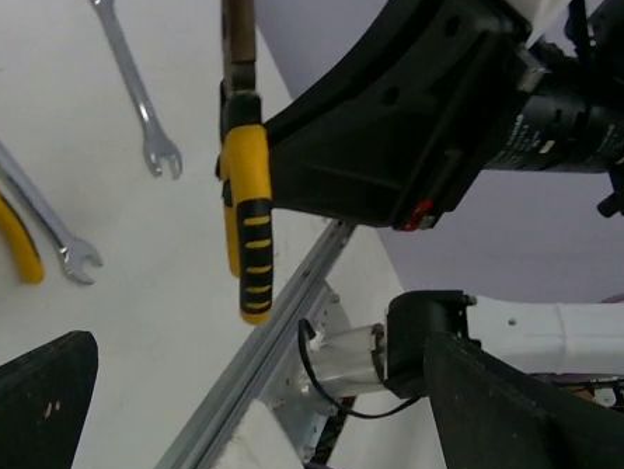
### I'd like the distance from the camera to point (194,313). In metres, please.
0.437

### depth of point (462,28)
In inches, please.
8.2

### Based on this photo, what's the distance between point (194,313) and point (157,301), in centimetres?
4.0

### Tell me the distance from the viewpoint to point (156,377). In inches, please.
15.0

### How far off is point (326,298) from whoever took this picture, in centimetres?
61.3

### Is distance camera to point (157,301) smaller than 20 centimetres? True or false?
false

